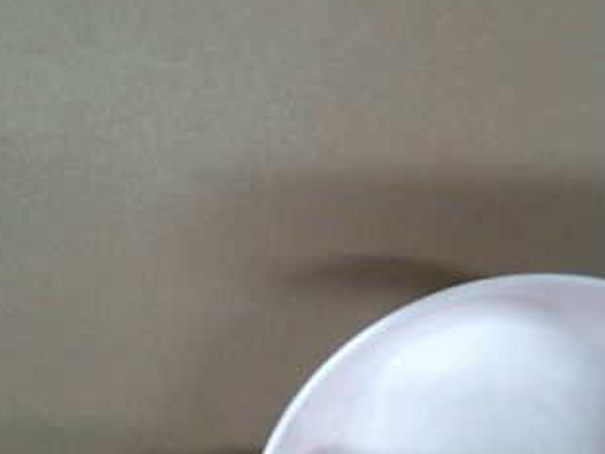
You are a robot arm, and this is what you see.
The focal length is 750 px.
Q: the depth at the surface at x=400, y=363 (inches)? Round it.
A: ~8 in.
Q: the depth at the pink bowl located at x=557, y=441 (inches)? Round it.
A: ~7 in.
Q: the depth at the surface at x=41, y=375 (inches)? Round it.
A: ~8 in.
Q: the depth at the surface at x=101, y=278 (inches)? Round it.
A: ~8 in.
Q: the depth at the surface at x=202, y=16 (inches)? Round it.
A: ~7 in.
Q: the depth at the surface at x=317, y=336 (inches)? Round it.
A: ~8 in.
